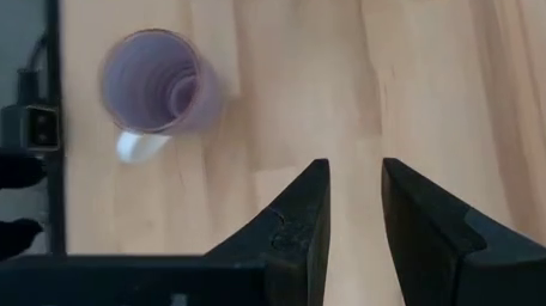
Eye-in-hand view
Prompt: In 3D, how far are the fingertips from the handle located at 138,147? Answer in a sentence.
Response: Distance from the claw tips to the handle located at 138,147 is estimated at 277 millimeters.

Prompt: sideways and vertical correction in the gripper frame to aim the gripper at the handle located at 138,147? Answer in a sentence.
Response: The sideways and vertical offset from the gripper's axis to the handle located at 138,147 is 167 millimeters to the left and 93 millimeters down.

